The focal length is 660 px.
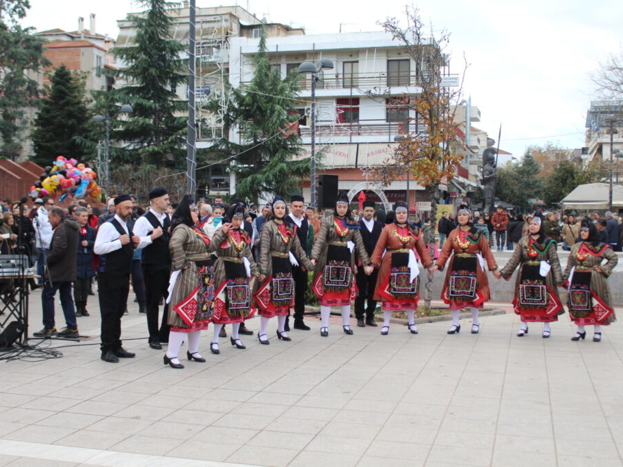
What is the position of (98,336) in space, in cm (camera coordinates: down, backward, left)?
(152, -971, 312)

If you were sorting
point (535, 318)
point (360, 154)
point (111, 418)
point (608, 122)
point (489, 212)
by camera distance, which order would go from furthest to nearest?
point (360, 154) → point (608, 122) → point (489, 212) → point (535, 318) → point (111, 418)

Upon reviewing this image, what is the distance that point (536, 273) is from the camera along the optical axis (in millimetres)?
9874

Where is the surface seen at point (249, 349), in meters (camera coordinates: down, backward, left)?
(1.59, -9.01, 0.85)

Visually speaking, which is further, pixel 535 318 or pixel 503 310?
pixel 503 310

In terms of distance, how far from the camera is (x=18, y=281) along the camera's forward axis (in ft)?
29.8

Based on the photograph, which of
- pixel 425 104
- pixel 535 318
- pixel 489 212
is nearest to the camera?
pixel 535 318

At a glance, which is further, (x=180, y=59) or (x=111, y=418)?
(x=180, y=59)

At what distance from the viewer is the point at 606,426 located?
5743 mm

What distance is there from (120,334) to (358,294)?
435 cm

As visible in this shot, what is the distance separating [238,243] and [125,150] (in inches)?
1131

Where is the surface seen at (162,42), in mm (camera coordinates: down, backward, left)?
(-9960, -34376, 7753)

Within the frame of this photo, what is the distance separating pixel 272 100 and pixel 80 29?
38.4 m

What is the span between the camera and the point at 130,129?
3496cm

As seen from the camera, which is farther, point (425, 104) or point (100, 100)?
point (100, 100)

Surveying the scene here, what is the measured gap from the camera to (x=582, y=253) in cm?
969

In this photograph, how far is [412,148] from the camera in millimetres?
12509

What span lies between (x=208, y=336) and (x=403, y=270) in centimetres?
314

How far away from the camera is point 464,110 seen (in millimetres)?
58716

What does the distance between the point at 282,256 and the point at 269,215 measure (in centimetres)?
121

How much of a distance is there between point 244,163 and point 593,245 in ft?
89.9

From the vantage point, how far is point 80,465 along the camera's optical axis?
4.73m

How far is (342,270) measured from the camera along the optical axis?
33.0ft
